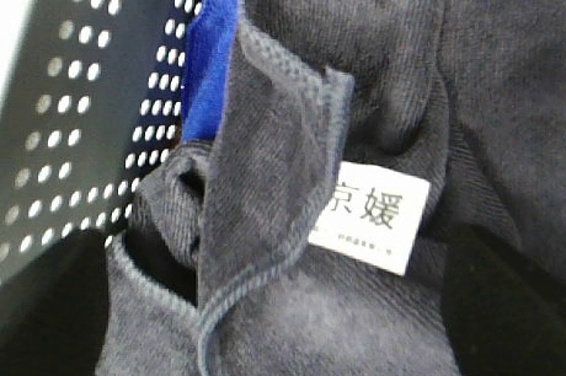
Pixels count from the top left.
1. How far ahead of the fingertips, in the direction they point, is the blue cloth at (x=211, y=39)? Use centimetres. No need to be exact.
The blue cloth at (x=211, y=39) is 12 centimetres ahead.
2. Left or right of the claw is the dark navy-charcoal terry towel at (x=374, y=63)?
Should be right.
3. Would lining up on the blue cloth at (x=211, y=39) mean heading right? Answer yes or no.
no
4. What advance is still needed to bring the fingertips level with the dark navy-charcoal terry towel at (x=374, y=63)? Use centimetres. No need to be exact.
Approx. 7 centimetres.
